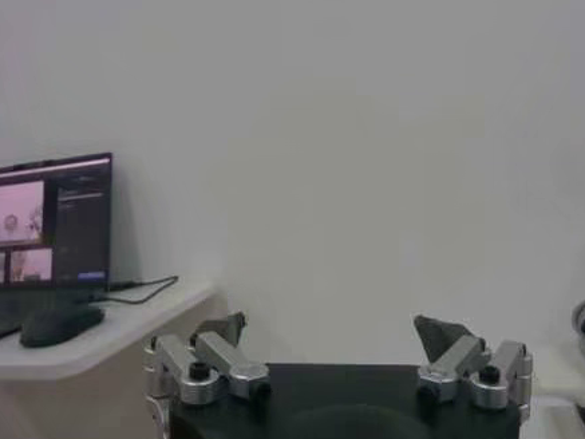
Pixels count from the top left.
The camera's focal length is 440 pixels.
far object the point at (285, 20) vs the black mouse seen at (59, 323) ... the point at (285, 20)
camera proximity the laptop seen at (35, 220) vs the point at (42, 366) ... the point at (42, 366)
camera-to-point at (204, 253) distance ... 81 centimeters
